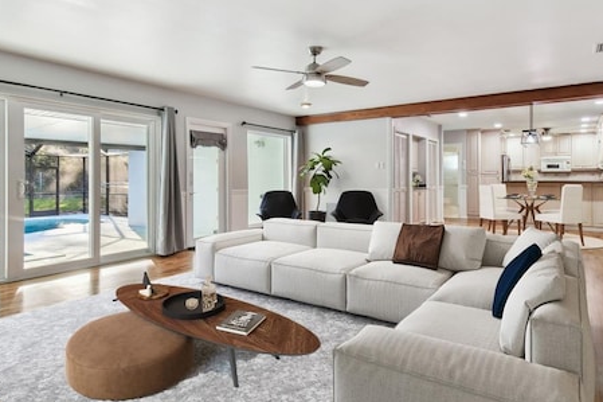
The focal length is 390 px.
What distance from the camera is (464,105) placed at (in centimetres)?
609

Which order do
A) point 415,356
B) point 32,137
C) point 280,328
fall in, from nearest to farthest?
point 415,356 < point 280,328 < point 32,137

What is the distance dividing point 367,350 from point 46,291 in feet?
12.2

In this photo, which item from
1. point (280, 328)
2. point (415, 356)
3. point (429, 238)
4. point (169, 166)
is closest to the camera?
point (415, 356)

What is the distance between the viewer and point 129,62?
14.5 ft

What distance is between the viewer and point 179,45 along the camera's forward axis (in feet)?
12.5

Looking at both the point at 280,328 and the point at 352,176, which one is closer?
the point at 280,328

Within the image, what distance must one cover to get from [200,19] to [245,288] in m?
2.44

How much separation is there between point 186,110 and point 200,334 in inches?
181

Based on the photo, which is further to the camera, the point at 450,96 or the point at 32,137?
the point at 450,96

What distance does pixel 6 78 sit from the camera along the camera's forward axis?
4.12 m

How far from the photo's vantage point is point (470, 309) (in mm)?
2198

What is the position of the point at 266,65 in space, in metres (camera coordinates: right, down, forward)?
(-0.40, -1.59, 4.44)

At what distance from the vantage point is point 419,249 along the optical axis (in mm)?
3117

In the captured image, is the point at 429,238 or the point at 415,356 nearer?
the point at 415,356

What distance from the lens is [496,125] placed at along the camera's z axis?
30.5ft

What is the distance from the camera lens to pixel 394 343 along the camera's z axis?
1.49 metres

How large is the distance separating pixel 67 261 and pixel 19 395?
299 centimetres

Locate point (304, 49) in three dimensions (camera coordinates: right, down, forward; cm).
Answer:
(3, -154, 383)

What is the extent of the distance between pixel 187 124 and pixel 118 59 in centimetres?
175

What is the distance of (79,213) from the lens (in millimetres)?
5017

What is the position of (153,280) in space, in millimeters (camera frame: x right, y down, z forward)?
(-1608, 854, 4356)

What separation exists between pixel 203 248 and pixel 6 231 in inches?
83.8
